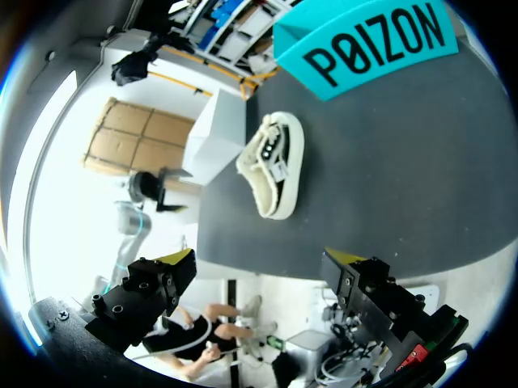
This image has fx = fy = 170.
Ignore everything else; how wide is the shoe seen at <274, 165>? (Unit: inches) I'd put it at 5.6 inches.
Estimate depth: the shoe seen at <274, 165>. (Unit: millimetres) 330 millimetres or so.
